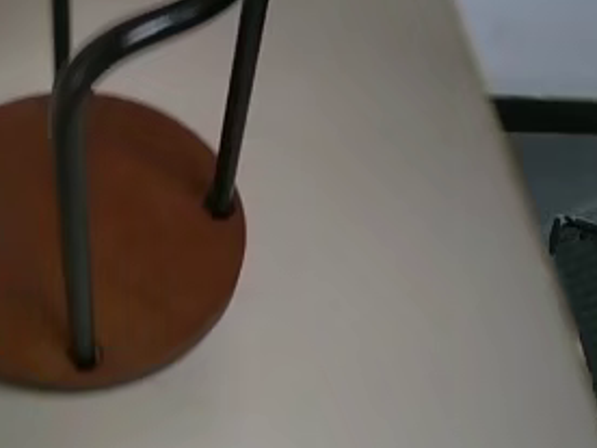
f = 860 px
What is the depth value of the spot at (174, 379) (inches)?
10.1 inches

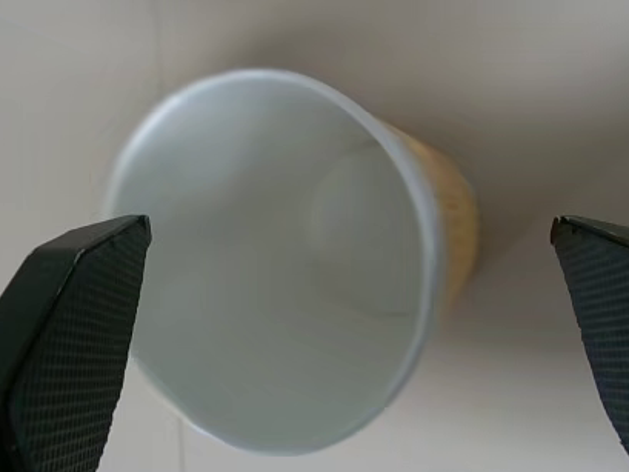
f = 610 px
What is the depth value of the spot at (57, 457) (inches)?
2.7 inches

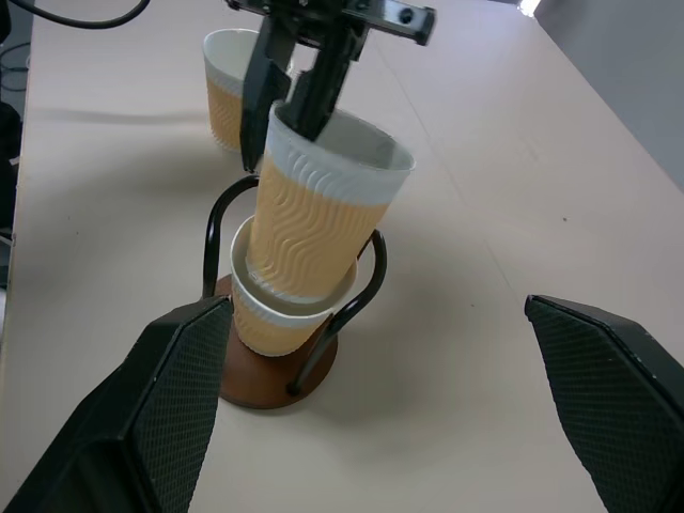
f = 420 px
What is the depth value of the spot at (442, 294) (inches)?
14.5 inches

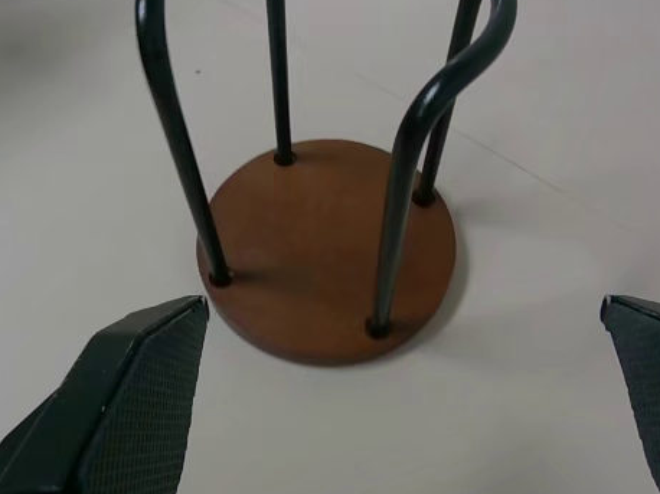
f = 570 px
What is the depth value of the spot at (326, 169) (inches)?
9.9 inches

